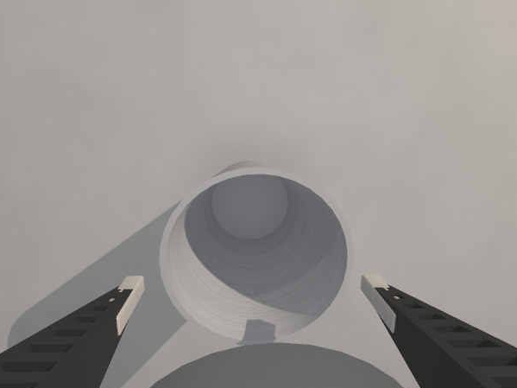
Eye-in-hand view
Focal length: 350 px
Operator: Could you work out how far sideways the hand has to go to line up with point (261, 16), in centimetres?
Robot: Close to 1.0 centimeters right.
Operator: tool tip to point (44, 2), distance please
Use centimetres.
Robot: About 22.6 centimeters.
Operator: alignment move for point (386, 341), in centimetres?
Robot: I'd say 12.2 centimeters right and 12.3 centimeters down.
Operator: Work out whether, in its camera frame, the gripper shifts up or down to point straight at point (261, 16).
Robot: Up, in the image.
